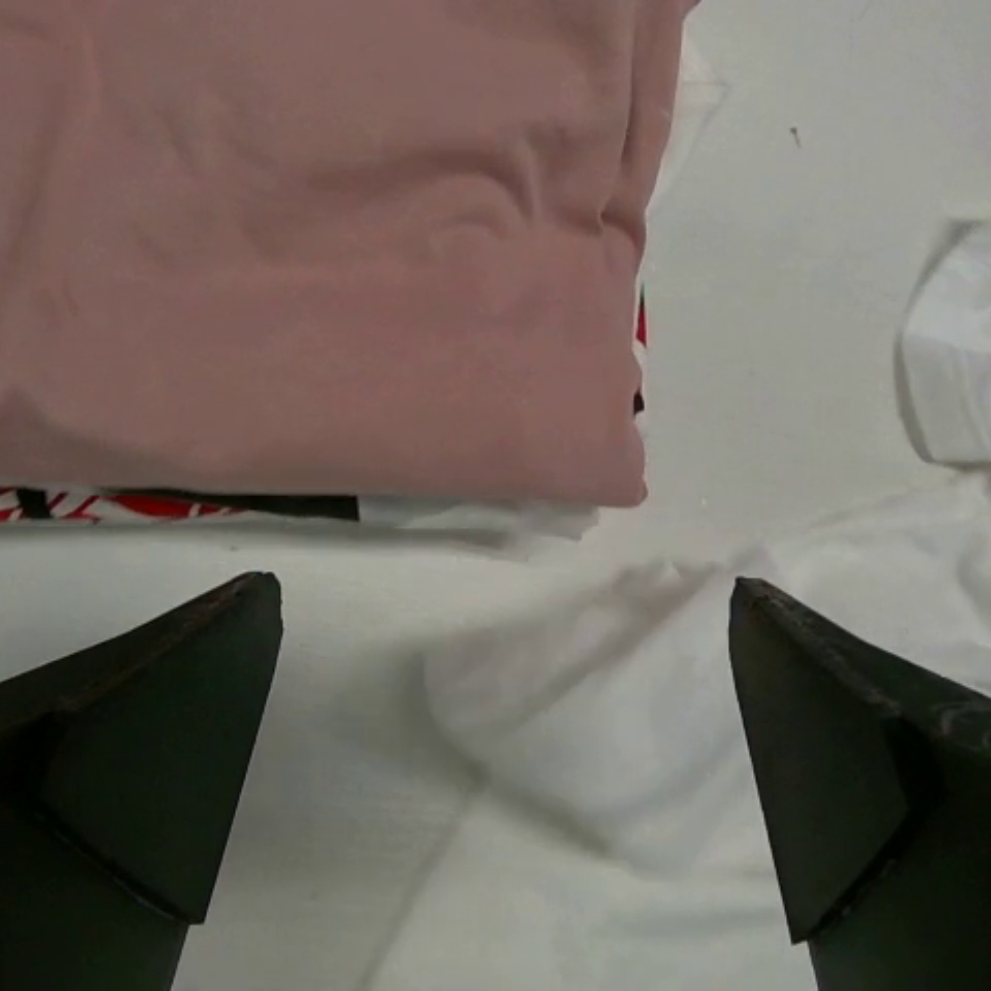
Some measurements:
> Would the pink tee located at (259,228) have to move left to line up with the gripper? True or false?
false
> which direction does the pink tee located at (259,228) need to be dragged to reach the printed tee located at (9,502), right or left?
left
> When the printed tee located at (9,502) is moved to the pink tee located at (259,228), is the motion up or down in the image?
up
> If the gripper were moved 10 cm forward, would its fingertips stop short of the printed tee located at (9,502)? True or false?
false
